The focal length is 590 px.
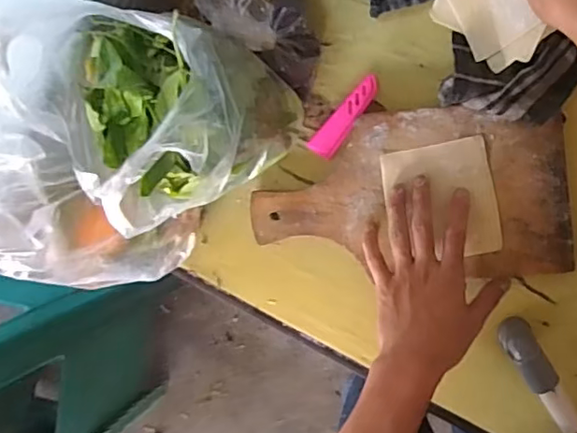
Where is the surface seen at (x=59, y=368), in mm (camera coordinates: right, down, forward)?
(-384, 261, 1110)

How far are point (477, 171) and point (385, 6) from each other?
0.179 meters

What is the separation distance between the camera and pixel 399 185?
538 millimetres

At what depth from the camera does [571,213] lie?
0.529 meters

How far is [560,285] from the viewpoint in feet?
1.755

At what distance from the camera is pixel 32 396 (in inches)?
42.06

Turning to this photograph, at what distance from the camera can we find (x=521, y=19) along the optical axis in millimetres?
480

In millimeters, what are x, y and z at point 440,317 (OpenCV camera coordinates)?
(128, 85, 481)

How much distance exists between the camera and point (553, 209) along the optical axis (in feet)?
1.662

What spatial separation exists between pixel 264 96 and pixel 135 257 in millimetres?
194

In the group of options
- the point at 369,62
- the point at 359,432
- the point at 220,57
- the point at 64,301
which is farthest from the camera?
the point at 64,301

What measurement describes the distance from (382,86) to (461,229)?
0.527 feet

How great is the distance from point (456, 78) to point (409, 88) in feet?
0.217

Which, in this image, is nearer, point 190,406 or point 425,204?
point 425,204

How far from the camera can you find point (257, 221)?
588 millimetres

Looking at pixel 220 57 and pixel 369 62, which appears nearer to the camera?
pixel 220 57

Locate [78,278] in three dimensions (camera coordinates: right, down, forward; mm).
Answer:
(-175, 52, 546)

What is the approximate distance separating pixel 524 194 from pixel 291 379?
44.60 inches

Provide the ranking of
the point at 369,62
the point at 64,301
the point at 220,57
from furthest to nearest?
the point at 64,301
the point at 369,62
the point at 220,57

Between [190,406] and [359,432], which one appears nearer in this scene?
[359,432]

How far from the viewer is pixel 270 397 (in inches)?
60.47

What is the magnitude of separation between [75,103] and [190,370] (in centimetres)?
114.2

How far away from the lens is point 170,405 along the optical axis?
1.584 m
